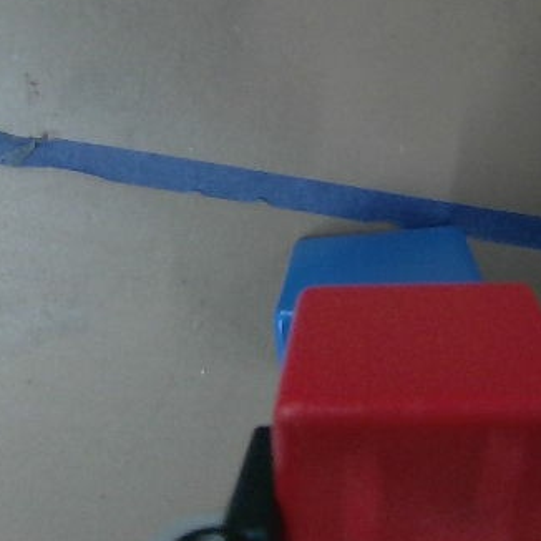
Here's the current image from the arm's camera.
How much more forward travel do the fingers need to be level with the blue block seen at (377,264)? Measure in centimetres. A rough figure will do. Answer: 4 centimetres in the pointing direction.
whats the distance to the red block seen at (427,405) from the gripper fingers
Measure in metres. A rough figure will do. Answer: The gap is 0.04 metres.
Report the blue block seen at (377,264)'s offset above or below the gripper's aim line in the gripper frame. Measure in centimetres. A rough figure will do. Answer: Go 3 centimetres up.
